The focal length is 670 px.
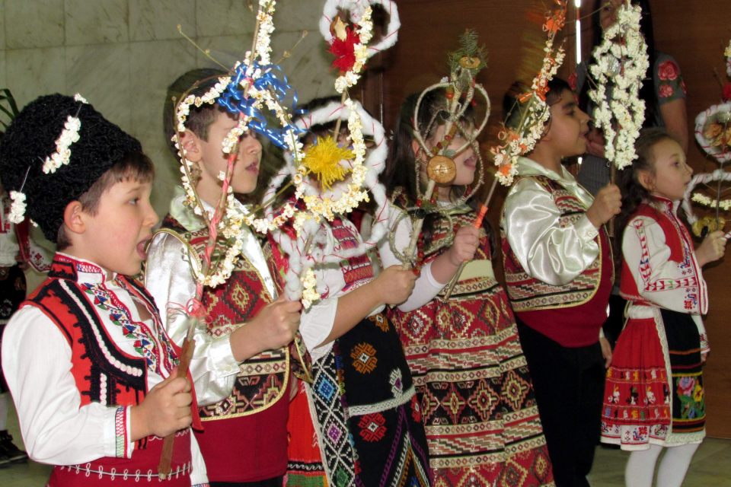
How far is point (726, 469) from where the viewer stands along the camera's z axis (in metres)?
3.02

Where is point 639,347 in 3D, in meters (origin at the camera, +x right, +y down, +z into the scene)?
(1.05, 0.40, 2.59)

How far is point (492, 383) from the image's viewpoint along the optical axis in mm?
2004

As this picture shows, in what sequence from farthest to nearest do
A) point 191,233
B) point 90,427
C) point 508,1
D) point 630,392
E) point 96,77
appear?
point 96,77
point 508,1
point 630,392
point 191,233
point 90,427

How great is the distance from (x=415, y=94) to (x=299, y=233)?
1.02m

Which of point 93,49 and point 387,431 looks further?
point 93,49

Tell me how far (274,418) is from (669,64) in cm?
265

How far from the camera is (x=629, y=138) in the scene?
2473 millimetres

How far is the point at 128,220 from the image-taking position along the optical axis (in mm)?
1287

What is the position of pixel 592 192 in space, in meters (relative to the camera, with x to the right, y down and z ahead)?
(1.08, -0.24, 3.21)

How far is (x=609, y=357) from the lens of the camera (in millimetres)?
2580

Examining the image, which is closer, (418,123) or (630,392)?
(418,123)

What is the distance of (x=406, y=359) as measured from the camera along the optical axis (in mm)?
2105

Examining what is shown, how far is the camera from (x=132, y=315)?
1.30 metres

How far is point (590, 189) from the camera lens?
3.22 meters

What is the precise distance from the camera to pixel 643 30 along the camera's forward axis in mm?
3209

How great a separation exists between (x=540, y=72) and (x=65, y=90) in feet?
11.1

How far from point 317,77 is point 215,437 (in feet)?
7.60

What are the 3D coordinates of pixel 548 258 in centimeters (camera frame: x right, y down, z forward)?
(62, 5, 227)

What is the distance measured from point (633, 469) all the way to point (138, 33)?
11.5ft

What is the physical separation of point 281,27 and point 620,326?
2.24m

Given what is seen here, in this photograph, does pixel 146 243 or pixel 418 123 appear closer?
pixel 146 243

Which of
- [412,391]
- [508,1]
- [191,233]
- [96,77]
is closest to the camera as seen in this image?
[191,233]
